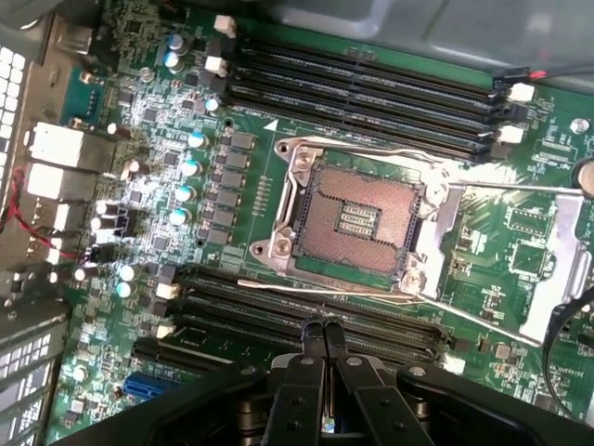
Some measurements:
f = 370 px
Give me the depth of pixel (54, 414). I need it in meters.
about 0.207 meters

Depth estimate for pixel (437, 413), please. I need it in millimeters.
about 96 millimeters

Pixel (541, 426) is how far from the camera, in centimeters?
about 7.5 centimeters

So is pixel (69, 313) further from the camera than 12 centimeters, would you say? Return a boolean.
true

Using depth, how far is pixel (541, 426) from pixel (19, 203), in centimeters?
about 21.4 centimeters

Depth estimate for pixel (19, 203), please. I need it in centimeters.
about 17.3 centimeters

